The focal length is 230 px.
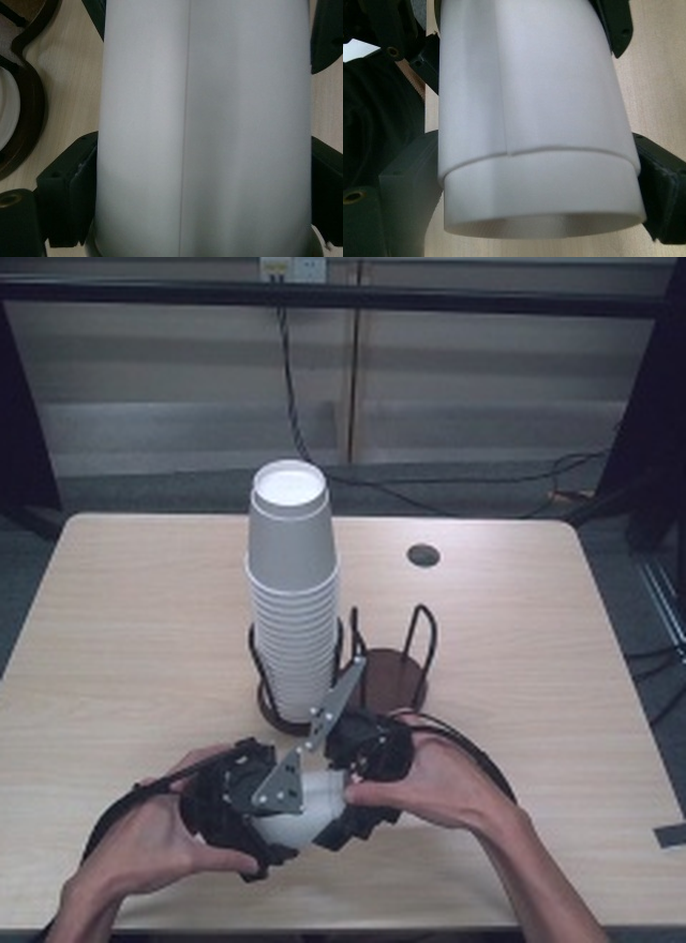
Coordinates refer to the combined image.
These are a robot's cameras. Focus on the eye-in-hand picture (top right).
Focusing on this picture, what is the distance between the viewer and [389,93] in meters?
0.282

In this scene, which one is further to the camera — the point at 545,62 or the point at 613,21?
the point at 613,21

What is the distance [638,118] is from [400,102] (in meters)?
0.256

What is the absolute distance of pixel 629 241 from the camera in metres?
0.131

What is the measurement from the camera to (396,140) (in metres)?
0.253

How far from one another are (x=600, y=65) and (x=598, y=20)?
0.090 feet

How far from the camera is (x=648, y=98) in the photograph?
5.62 inches

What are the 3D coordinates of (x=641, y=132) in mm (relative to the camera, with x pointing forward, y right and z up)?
(140, 76, -2)

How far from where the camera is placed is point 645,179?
73 millimetres

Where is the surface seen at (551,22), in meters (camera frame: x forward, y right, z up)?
(0.064, 0.010, 0.029)

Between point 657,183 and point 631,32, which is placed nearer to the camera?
point 657,183

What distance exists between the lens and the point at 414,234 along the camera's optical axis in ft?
0.213

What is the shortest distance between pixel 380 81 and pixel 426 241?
0.216 metres

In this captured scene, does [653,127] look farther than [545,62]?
Yes

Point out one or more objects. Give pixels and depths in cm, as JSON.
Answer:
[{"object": "cups", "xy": [538, 107], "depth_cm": 5.7}]

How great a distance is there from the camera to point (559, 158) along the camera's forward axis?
5.4 centimetres

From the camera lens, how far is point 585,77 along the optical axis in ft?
0.207
